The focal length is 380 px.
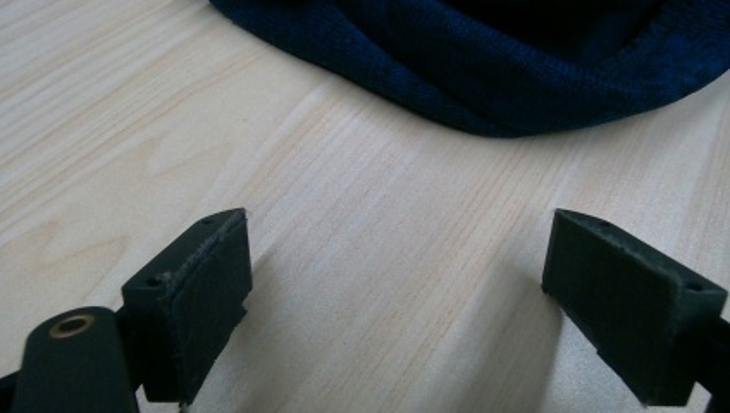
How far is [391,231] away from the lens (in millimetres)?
114

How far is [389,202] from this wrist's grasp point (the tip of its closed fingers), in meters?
0.01

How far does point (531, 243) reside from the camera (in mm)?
113

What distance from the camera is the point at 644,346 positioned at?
66 millimetres

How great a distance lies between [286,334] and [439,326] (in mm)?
41

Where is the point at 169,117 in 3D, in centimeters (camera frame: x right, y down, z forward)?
(-7.0, -3.2, 13.3)

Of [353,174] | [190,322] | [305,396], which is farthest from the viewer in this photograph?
[353,174]

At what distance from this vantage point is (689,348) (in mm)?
62

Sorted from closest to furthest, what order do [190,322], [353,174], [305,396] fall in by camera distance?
[190,322] → [305,396] → [353,174]

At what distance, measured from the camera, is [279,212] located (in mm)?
116

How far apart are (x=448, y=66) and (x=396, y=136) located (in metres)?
0.03

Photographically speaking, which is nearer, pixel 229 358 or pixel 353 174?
pixel 229 358

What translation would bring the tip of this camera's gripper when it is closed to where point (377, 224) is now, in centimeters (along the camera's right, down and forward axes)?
(-0.6, -0.2, 0.2)

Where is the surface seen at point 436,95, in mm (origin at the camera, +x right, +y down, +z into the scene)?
(25, -40, 134)

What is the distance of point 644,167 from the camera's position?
127 millimetres

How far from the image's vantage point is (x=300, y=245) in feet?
0.37

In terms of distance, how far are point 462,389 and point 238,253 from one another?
0.214 ft

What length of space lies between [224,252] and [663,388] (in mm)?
84

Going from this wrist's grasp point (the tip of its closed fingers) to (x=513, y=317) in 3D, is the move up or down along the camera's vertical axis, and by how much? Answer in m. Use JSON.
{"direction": "down", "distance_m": 0.023}

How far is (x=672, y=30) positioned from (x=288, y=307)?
17.1 centimetres

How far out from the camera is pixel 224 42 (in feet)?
0.50

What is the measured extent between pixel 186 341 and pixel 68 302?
2.57 inches

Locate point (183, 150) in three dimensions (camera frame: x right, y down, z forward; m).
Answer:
(-0.062, -0.019, 0.127)

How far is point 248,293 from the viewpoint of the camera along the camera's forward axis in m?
0.10

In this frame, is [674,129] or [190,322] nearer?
[190,322]

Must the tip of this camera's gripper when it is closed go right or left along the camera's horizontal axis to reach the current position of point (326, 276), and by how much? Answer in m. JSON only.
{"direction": "left", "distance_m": 0.021}

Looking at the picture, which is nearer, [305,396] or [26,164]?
[305,396]
